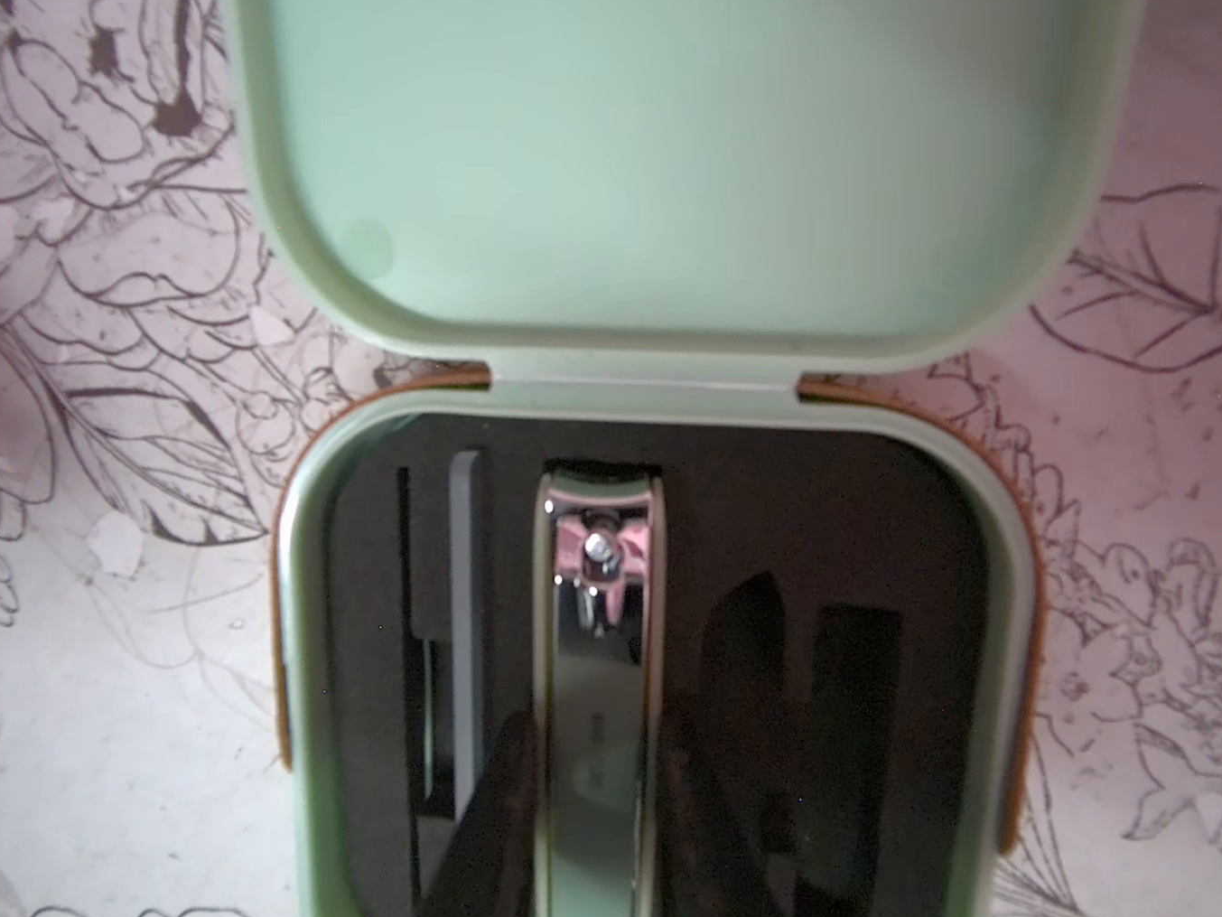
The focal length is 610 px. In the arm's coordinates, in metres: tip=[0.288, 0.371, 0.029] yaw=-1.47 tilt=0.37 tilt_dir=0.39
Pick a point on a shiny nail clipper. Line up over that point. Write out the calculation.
Shiny nail clipper: pixel (597, 671)
Where the gripper would land: (599, 749)
Offset right in the picture ~ -0.001 m
Offset up in the picture ~ 0.013 m
Picture right, in the arm's axes = (cos(yaw), sin(yaw)) = (cos(-1.47), sin(-1.47)) = (0.101, -0.995)
Picture up, in the arm's axes = (-sin(yaw), cos(yaw)) = (0.995, 0.101)
Move = offset right * picture right + offset up * picture up = -0.001 * (0.101, -0.995) + 0.013 * (0.995, 0.101) = (0.013, 0.002) m
Target = tip + move = (0.288, 0.371) + (0.013, 0.002) = (0.301, 0.373) m
Length of the move = sqrt(0.013**2 + 0.002**2) = 0.013 m
Lined up to begin with (within 0.02 m)? 0.013 < 0.02, so yes
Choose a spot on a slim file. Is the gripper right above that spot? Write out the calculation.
Slim file: pixel (465, 623)
Where the gripper would land: (599, 749)
Offset right in the picture ~ -0.021 m
Offset up in the picture ~ 0.017 m
Picture right, in the arm's axes = (cos(yaw), sin(yaw)) = (cos(-1.47), sin(-1.47)) = (0.101, -0.995)
Picture up, in the arm's axes = (-sin(yaw), cos(yaw)) = (0.995, 0.101)
Move = offset right * picture right + offset up * picture up = -0.021 * (0.101, -0.995) + 0.017 * (0.995, 0.101) = (0.015, 0.023) m
Target = tip + move = (0.288, 0.371) + (0.015, 0.023) = (0.303, 0.394) m
Length of the move = sqrt(0.015**2 + 0.023**2) = 0.027 m
Lined up (within 0.02 m)? 0.027 >= 0.02, so no
